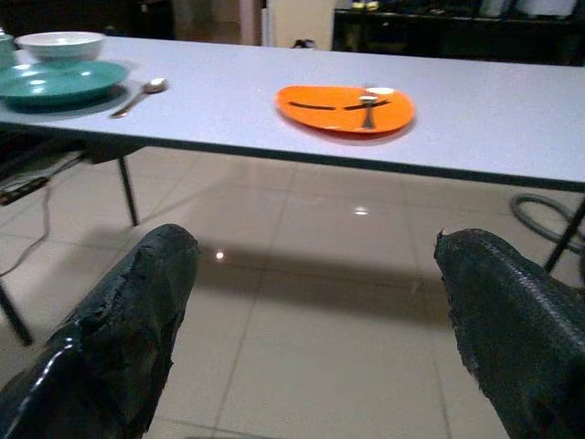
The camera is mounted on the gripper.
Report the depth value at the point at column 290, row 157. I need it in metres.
Approximately 0.488m.

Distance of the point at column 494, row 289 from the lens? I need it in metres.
I'd say 0.075m.

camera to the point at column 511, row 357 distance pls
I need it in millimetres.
Around 70mm.

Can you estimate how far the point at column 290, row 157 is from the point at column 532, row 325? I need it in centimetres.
I'd say 43.8cm.

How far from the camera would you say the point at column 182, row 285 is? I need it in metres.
About 0.091m.

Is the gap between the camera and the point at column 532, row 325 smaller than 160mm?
yes

